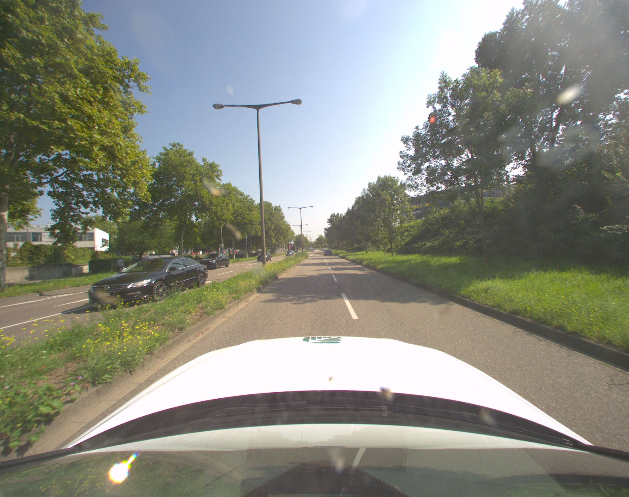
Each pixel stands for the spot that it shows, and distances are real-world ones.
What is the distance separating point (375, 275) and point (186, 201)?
20.5m

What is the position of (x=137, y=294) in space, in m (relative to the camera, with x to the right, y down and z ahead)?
(-5.57, 1.45, 7.23)

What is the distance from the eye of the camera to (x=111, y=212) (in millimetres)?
16954

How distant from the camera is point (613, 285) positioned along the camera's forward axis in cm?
562

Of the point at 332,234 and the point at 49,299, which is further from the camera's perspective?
the point at 332,234

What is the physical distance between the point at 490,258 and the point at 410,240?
50.3 feet

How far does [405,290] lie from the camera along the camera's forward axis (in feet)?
27.6

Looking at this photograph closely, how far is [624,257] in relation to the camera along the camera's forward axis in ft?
27.0

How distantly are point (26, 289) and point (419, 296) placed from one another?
1767cm

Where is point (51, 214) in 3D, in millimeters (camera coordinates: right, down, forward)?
(-17351, -2083, 15246)

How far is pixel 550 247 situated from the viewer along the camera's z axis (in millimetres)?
11583

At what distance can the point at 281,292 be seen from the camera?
8494 mm

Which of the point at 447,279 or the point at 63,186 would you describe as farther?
the point at 63,186

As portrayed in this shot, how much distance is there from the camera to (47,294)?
11.4 m

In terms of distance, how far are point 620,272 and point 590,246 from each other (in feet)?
9.79

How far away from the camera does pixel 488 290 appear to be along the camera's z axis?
5.84m

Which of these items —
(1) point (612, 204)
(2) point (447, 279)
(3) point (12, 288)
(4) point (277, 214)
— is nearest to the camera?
(2) point (447, 279)

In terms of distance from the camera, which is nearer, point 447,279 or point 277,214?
point 447,279

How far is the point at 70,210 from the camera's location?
15514mm

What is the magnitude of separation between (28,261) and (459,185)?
108 ft

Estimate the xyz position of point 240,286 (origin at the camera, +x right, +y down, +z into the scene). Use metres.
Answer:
(-2.54, 1.27, 7.59)

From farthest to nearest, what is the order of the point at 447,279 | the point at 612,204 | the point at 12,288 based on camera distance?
the point at 12,288 → the point at 612,204 → the point at 447,279

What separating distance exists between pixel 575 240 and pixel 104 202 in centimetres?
2552
